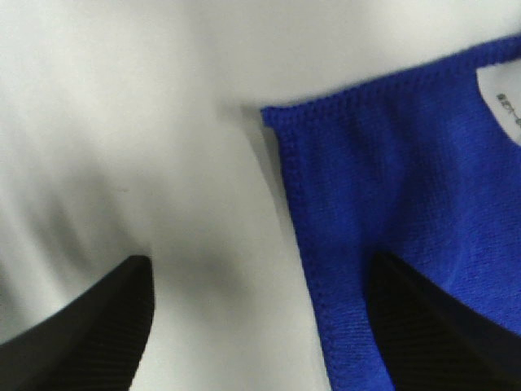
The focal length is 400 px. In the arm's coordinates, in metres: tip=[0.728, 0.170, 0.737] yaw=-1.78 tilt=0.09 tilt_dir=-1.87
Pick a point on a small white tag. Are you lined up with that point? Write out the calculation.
Small white tag: pixel (498, 81)
Going straight down, the gripper lands at: (257, 273)
Offset right in the image ~ 0.065 m
Offset up in the image ~ 0.060 m
Image right, in the arm's axes = (cos(yaw), sin(yaw)) = (cos(-1.78), sin(-1.78)) = (-0.208, -0.978)
Image up, in the arm's axes = (-sin(yaw), cos(yaw)) = (0.978, -0.208)
Move = offset right * image right + offset up * image up = 0.065 * (-0.208, -0.978) + 0.060 * (0.978, -0.208) = (0.045, -0.076) m
Target = tip + move = (0.728, 0.170) + (0.045, -0.076) = (0.773, 0.094) m
Distance to move = sqrt(0.045**2 + (-0.076)**2) = 0.088 m
Lined up (within 0.02 m)? 0.088 >= 0.02, so no
